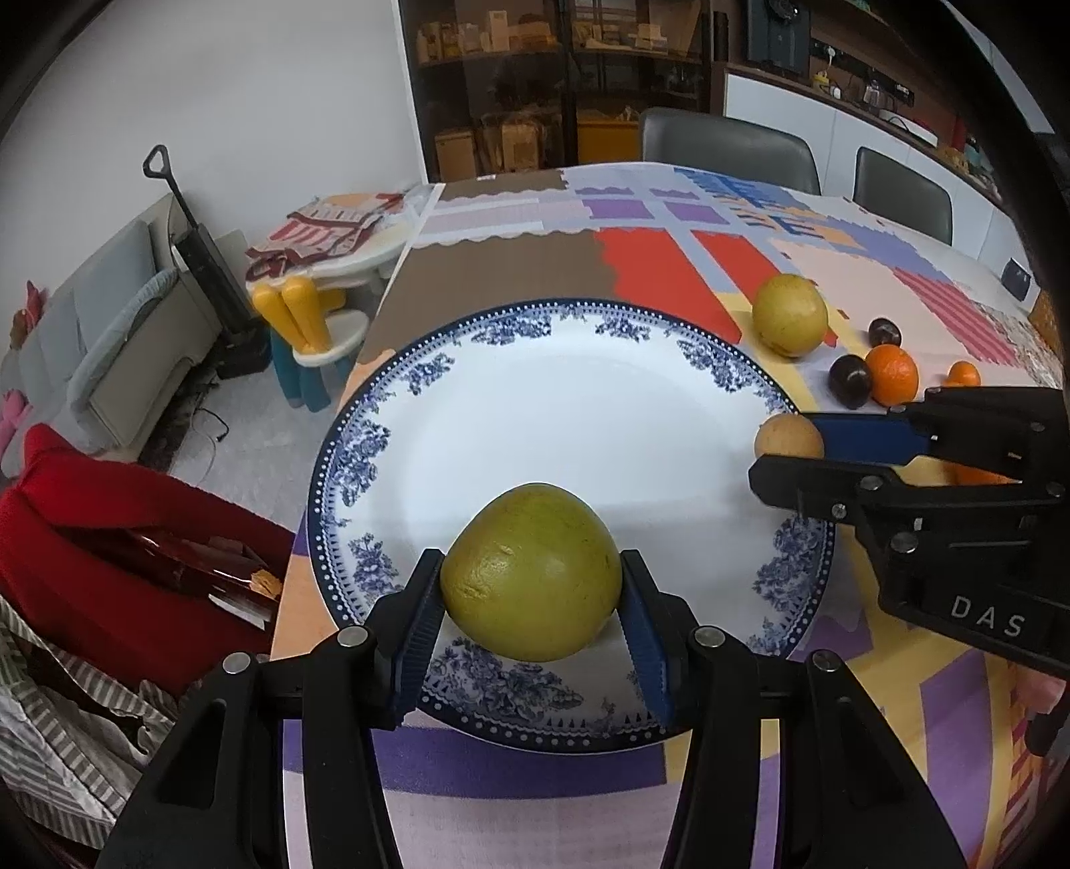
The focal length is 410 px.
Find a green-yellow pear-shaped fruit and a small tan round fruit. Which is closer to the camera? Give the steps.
Green-yellow pear-shaped fruit: pixel (532, 569), depth ≈ 8.9 cm
Small tan round fruit: pixel (788, 436), depth ≈ 11.8 cm
Comparison: 8.9 < 11.8
Answer: green-yellow pear-shaped fruit
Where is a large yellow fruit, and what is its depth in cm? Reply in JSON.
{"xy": [791, 313], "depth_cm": 18.0}
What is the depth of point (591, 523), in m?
0.101
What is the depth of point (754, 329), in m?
0.225
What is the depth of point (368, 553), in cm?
13.7
